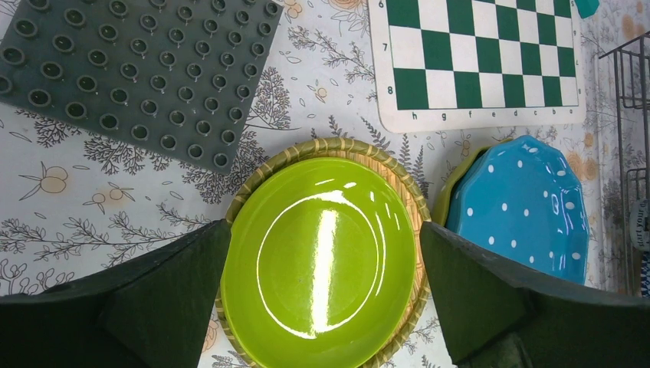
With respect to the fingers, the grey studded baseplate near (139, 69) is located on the left.
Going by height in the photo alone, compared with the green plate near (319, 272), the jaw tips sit higher.
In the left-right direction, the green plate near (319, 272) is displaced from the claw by 3 mm left.
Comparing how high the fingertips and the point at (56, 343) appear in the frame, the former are higher.
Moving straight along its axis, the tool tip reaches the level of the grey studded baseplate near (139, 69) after 95 mm.
